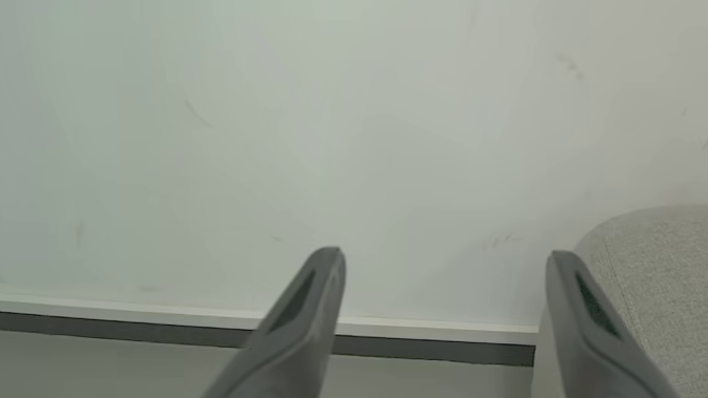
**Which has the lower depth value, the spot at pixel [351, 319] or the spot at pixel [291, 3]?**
spot at pixel [291, 3]

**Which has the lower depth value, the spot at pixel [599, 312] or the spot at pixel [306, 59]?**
spot at pixel [599, 312]

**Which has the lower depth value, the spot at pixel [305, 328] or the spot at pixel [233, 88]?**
spot at pixel [305, 328]

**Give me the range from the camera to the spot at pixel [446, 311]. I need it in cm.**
69.5

